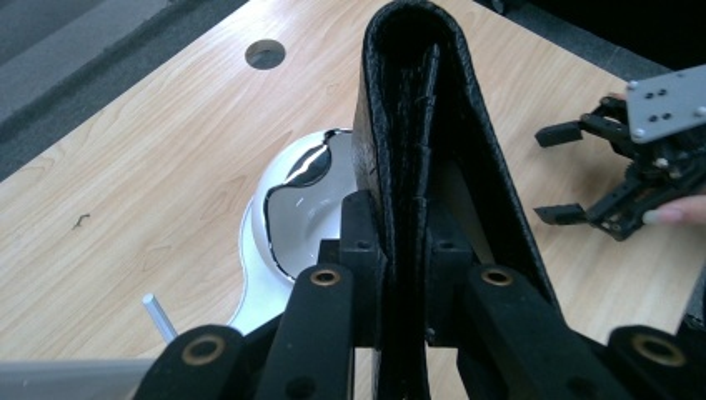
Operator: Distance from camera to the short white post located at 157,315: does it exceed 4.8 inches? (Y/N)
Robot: Y
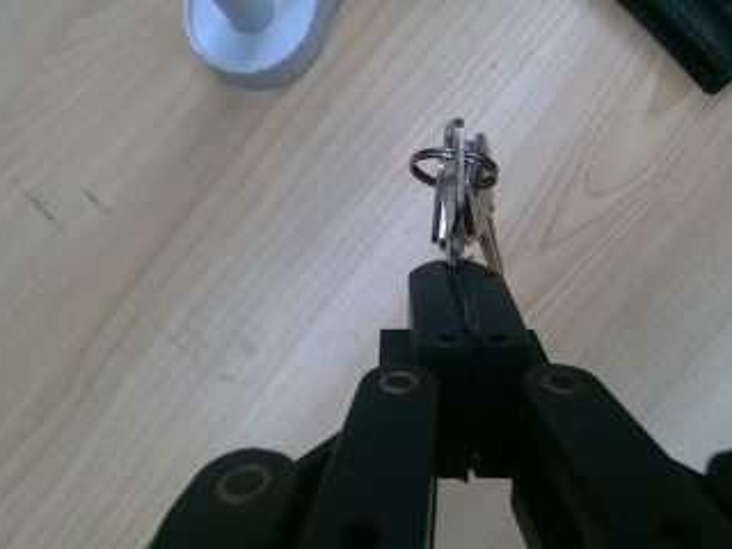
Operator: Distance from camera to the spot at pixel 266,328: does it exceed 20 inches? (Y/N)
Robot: N
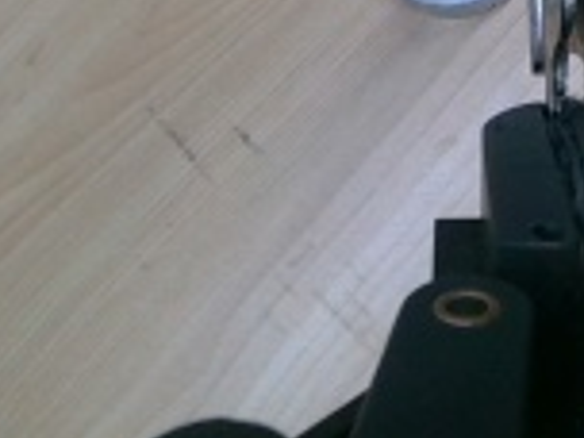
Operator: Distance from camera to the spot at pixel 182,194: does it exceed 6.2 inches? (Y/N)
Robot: Y
